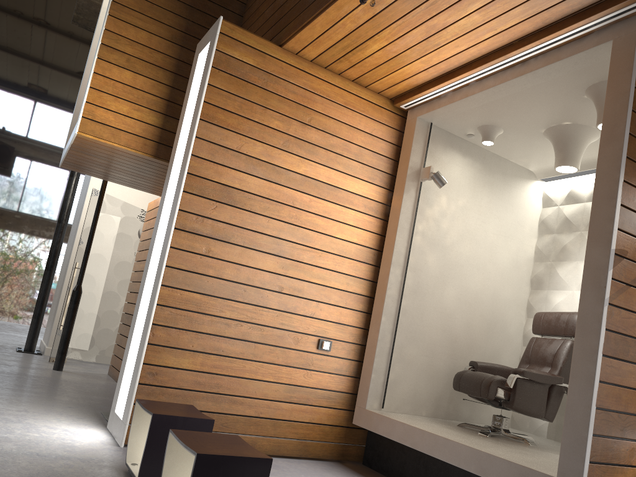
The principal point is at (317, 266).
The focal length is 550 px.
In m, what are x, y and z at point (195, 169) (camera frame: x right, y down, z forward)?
(-0.86, -0.68, 3.87)

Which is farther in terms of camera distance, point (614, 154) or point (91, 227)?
point (91, 227)

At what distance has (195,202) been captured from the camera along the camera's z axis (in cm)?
387

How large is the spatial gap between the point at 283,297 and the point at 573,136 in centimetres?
258

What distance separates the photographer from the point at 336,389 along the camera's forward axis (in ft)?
14.5

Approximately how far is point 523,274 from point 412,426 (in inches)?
86.3

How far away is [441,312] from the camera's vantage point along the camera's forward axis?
474 centimetres

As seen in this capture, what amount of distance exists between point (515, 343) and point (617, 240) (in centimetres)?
246

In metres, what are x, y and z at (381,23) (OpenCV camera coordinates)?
(0.43, -1.62, 3.68)

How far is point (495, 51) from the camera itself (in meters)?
3.75

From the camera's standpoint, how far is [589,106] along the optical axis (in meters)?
3.94

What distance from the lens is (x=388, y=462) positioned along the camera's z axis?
4.24 meters

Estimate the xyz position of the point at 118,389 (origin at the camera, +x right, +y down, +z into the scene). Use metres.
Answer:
(-1.45, 0.90, 4.02)

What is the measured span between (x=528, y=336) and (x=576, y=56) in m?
2.68

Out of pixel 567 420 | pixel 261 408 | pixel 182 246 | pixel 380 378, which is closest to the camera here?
pixel 567 420

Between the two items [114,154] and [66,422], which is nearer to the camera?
[66,422]

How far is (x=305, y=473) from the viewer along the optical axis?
3847mm

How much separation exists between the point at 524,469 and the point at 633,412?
65cm

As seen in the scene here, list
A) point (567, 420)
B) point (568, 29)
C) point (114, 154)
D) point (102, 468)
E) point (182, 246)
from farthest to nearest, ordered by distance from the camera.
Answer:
1. point (114, 154)
2. point (182, 246)
3. point (568, 29)
4. point (102, 468)
5. point (567, 420)

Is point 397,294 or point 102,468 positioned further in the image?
point 397,294

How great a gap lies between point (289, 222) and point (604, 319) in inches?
89.8

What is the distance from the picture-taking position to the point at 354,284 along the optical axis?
4.52 metres

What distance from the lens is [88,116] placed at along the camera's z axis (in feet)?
15.2
